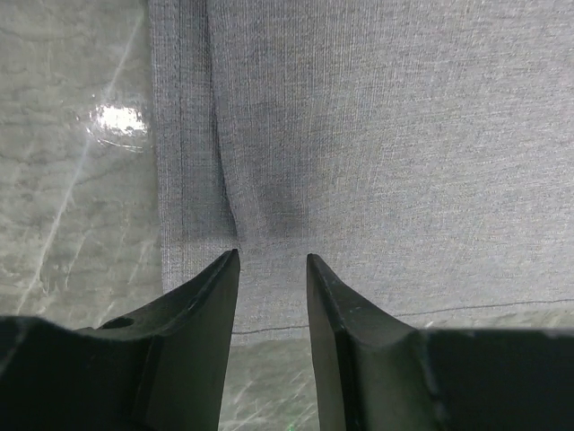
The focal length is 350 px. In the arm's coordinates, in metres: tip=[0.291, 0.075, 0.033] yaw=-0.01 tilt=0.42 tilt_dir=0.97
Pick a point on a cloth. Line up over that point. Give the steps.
Cloth: at (386, 138)
Going straight down, the gripper lands at: (261, 228)
Gap right in the picture ≈ 0.058 m
Gap up in the picture ≈ 0.042 m
Picture right, in the arm's axes = (cos(yaw), sin(yaw)) = (cos(-0.01), sin(-0.01)) = (1.000, -0.010)
Picture up, in the arm's axes = (-sin(yaw), cos(yaw)) = (0.010, 1.000)
Move = gap right × picture right + gap up × picture up = 0.058 × (1.000, -0.010) + 0.042 × (0.010, 1.000) = (0.058, 0.041) m
Goal = tip + move = (0.291, 0.075) + (0.058, 0.041) = (0.349, 0.116) m
Distance to move = √(0.058² + 0.041²) = 0.071 m
Lined up before moving (within 0.02 m)? 0.071 ≥ 0.02, so no
